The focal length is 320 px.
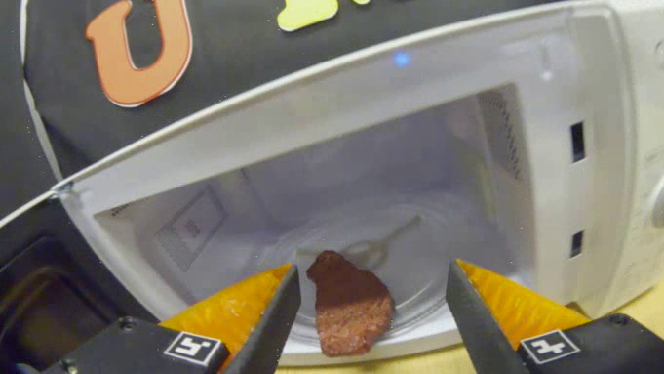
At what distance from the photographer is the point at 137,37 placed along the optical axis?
52.2cm

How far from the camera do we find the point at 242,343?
0.288 ft

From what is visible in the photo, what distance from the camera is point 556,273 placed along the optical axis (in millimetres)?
168

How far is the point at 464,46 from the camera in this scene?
94 mm

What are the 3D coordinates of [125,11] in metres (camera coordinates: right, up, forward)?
(-0.507, 0.434, 0.499)

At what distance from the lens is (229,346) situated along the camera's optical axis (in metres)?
0.085

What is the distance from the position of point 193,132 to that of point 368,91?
0.075 metres

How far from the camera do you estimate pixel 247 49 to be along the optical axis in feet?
1.693

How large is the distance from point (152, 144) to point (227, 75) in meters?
0.477

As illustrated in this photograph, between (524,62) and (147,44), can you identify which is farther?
(147,44)

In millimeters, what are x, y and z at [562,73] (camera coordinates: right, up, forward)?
(98, 52, 98)

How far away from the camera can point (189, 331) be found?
0.090m

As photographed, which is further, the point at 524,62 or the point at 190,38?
the point at 190,38

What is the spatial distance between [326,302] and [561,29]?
0.899 ft

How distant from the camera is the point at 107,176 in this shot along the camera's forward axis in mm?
137

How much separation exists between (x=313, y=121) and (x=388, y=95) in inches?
1.18

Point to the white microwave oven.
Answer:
(611,158)

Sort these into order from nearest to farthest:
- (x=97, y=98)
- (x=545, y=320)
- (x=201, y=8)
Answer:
(x=545, y=320), (x=201, y=8), (x=97, y=98)
